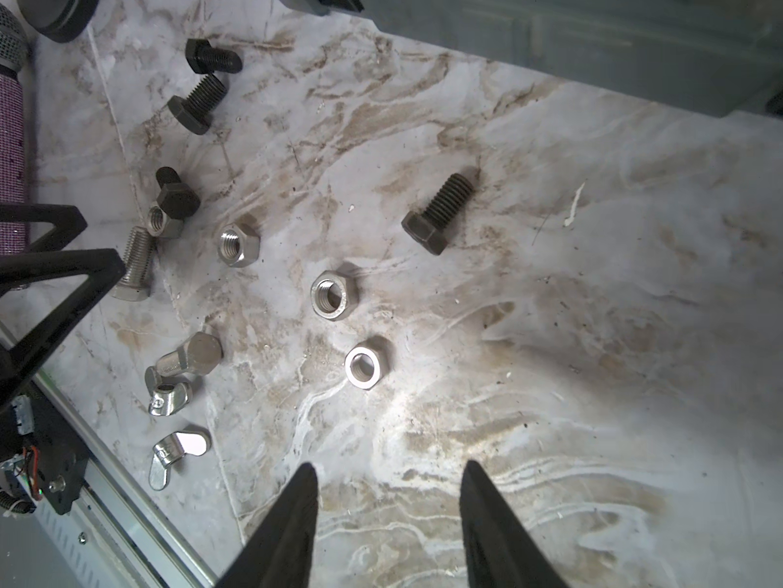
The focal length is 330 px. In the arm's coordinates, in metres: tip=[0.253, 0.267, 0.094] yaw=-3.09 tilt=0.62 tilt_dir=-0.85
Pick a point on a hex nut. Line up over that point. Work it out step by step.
Hex nut: pixel (163, 227)
Where the gripper would land: (453, 400)
Error right in the picture: about -0.199 m
Error up in the picture: about 0.092 m
Picture right, in the arm's axes = (cos(yaw), sin(yaw)) = (cos(-3.09), sin(-3.09)) = (-0.999, -0.052)
Picture up, in the arm's axes = (-sin(yaw), cos(yaw)) = (0.052, -0.999)
Move = error right * picture right + error up * picture up = -0.199 * (-0.999, -0.052) + 0.092 * (0.052, -0.999) = (0.204, -0.082) m
New position = tip + move = (0.253, 0.267) + (0.204, -0.082) = (0.457, 0.185) m
Distance to move = sqrt(0.204^2 + (-0.082)^2) = 0.220 m
Lined up before the move (within 0.02 m)? 0.220 >= 0.02, so no
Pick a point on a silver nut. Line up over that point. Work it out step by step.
Silver nut: pixel (238, 241)
Where the gripper would land: (453, 400)
Error right in the picture: about -0.135 m
Error up in the picture: about 0.080 m
Picture right, in the arm's axes = (cos(yaw), sin(yaw)) = (cos(-3.09), sin(-3.09)) = (-0.999, -0.052)
Picture up, in the arm's axes = (-sin(yaw), cos(yaw)) = (0.052, -0.999)
Move = error right * picture right + error up * picture up = -0.135 * (-0.999, -0.052) + 0.080 * (0.052, -0.999) = (0.139, -0.073) m
New position = tip + move = (0.253, 0.267) + (0.139, -0.073) = (0.392, 0.194) m
Distance to move = sqrt(0.139^2 + (-0.073)^2) = 0.157 m
Lined up before the move (within 0.02 m)? 0.157 >= 0.02, so no
